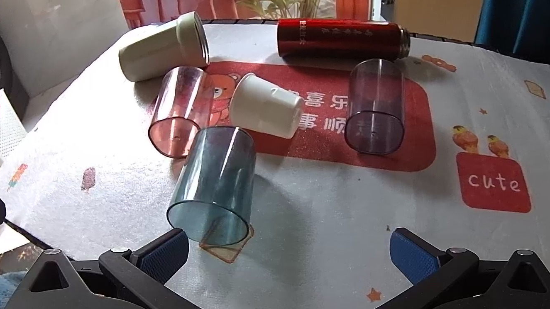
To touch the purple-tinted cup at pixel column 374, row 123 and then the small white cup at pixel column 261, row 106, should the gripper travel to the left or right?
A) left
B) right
A
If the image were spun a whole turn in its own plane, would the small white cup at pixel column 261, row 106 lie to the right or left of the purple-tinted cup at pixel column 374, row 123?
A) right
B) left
B
